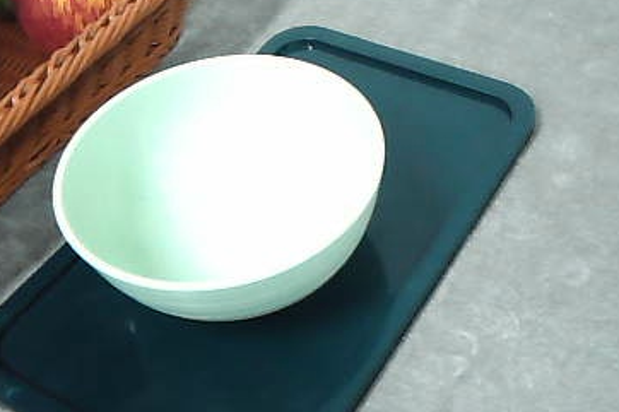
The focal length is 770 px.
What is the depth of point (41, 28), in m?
0.406
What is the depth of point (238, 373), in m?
0.321
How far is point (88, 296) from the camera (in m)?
0.352
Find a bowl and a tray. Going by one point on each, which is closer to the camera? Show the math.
Bowl: pixel (216, 188), depth ≈ 36.6 cm
Tray: pixel (147, 390), depth ≈ 32.0 cm
Depths: 32.0 < 36.6
Closer to the camera: tray
